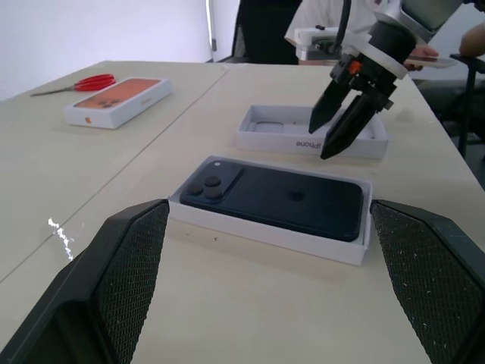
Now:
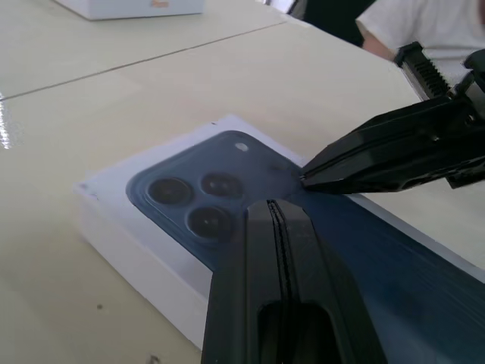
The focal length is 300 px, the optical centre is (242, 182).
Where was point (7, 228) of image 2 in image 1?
hidden
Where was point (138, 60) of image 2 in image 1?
[152, 139]
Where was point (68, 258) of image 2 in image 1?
[171, 224]
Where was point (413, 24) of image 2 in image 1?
[326, 25]
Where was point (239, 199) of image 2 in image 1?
[228, 178]
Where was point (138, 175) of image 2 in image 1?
[184, 185]
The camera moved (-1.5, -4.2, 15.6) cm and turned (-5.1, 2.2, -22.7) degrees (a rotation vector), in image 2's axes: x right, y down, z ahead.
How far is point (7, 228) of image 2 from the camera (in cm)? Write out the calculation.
Match in image 1: hidden, so can't triangulate
Estimated depth ≈ 10.8 cm
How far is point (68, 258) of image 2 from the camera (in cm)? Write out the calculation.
Match in image 1: (171, 224)
Lens distortion: small
Without the rotation = (171, 224) rotated by (5.1, -2.2, 22.7) degrees = (154, 165)
Shift in y = 165 − 258 = -93 px
Pixels from centre = 165 − 182 = -17 px
Depth = (focal length × move down − pixels from centre × move ahead) ÷ shift = (300 × (-4.2) − (-17) × 15.6) ÷ (-93) = (-1260 − (-265.2)) ÷ (-93) = -994.8 ÷ (-93) = 10.7 cm
